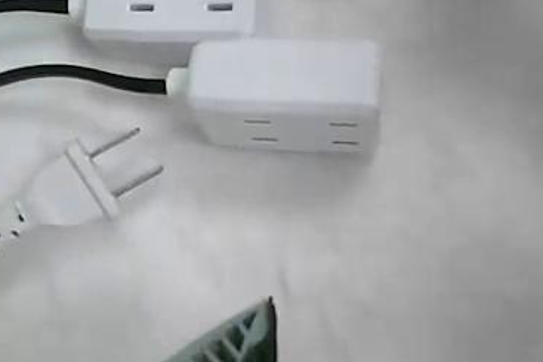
**How long is the outlet block seen at <281, 92> at its longest point?
a. 8.8 inches b. 1.8 inches c. 4.0 inches**
b

**What depth would a depth sensor at the camera report for the loose plug seen at <80, 183>?
a. 4.1 inches b. 6.7 inches**
b

**How far apart, point to point, are the outlet block seen at <281, 92> and the loose plug seen at <80, 183>?
a. 2.3 inches b. 1.4 inches c. 0.5 inches d. 0.8 inches**
a

